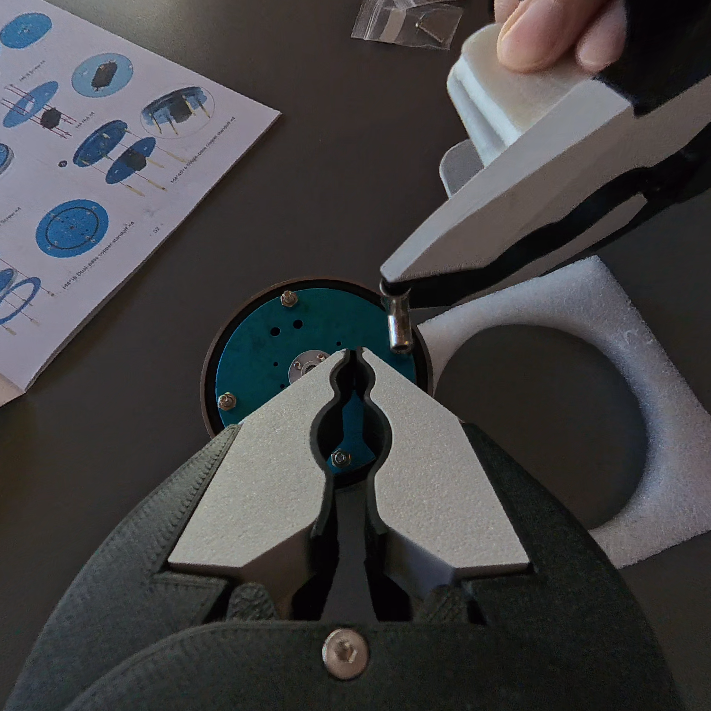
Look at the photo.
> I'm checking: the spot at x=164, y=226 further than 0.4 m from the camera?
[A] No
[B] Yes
A
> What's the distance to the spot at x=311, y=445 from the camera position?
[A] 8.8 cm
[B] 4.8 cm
A
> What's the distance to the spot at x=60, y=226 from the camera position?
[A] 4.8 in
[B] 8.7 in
B
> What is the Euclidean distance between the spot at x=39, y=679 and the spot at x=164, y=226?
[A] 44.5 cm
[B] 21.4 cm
B
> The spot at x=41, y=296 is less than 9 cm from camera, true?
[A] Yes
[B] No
B
